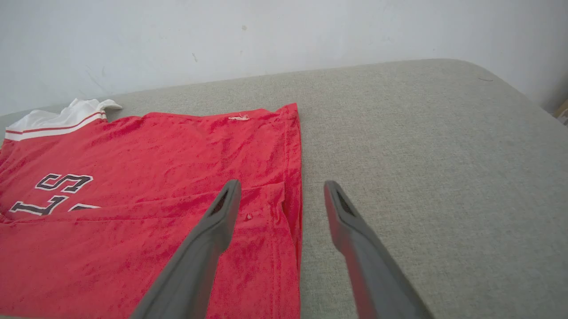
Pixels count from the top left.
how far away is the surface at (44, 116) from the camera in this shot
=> It's roughly 12.8 in from the lens.
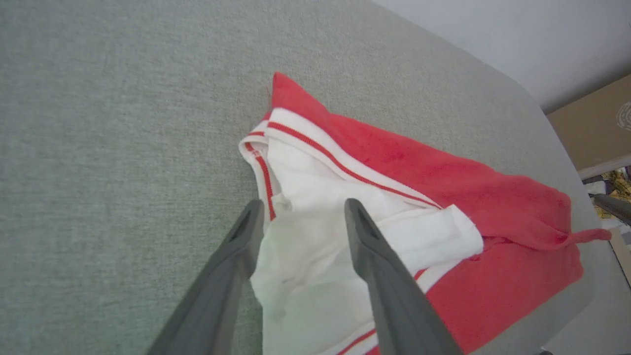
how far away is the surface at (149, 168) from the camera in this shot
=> It's roughly 4.7 in from the lens.
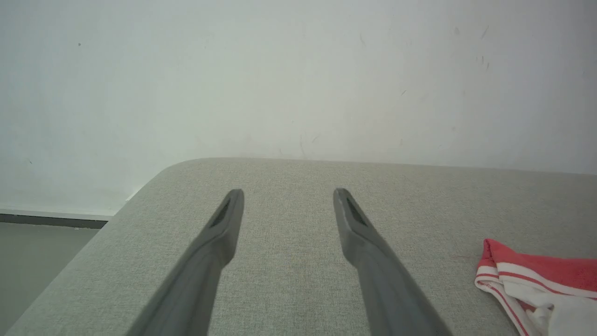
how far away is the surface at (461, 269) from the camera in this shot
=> It's roughly 9.1 in from the lens.
